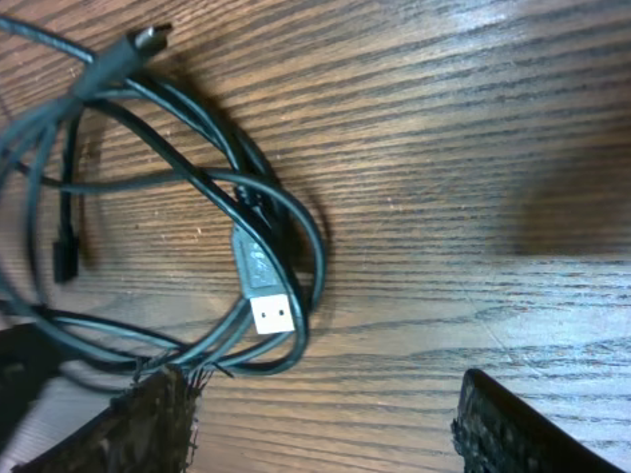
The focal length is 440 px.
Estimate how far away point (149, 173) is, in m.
0.167
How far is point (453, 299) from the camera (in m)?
0.128
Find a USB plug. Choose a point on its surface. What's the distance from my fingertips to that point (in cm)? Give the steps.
Where the fingertips would meet: pixel (330, 389), depth ≈ 9.5 cm
USB plug: pixel (262, 290), depth ≈ 14.4 cm
Ahead = object depth − fingertip depth = 14.4 − 9.5 = 4.9 cm
Right of the fingertips ≈ -2.3 cm
Down from the fingertips ≈ -1.5 cm
Total distance = √(ahead² + right² + down²) = √(4.9² + (-2.3)² + (-1.5)²) = 5.6 cm
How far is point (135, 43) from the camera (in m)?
0.130
